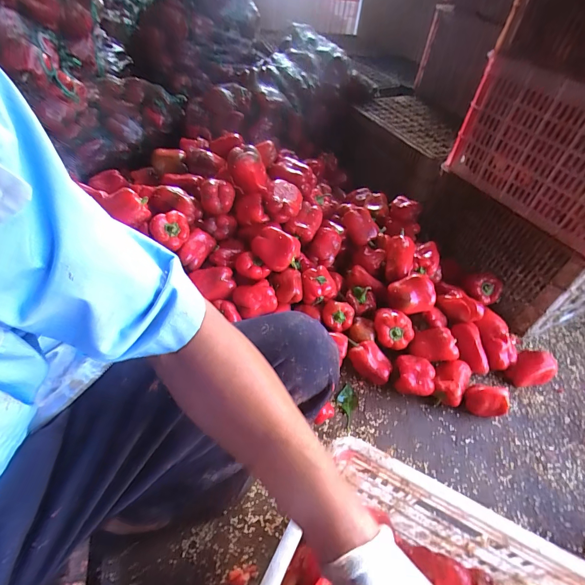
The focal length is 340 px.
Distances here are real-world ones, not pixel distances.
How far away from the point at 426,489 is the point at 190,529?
1.420ft

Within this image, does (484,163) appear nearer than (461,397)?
No

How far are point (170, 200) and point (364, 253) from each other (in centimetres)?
60.5

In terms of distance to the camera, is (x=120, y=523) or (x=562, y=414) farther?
(x=562, y=414)

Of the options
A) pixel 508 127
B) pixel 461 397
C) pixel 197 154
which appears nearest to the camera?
pixel 461 397

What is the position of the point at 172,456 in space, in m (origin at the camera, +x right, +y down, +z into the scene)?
(-0.126, 0.173, 0.360)

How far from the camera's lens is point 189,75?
2.024 meters

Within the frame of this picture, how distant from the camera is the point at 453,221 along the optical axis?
125.5 centimetres

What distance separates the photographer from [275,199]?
1.064 metres

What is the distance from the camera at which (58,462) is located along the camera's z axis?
346 millimetres

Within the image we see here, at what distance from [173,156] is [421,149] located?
1.150m

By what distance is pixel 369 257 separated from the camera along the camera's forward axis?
1022 mm

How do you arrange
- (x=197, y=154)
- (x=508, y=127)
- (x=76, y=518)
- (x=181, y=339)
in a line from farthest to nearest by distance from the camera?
(x=197, y=154)
(x=508, y=127)
(x=76, y=518)
(x=181, y=339)

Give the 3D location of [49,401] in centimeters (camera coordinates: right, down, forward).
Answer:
(-26.3, 11.8, 36.9)

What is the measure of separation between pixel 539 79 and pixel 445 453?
2.841ft

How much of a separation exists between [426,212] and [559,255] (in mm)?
659

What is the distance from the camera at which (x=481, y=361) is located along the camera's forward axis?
0.855 m

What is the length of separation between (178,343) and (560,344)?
1136mm

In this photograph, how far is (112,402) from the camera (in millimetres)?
378

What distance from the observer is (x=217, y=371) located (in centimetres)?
28.4

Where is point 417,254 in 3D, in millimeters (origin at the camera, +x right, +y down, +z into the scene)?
(373, -113, 1022)

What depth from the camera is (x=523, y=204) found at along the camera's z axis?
91.9cm

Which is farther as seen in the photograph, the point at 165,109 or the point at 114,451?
the point at 165,109
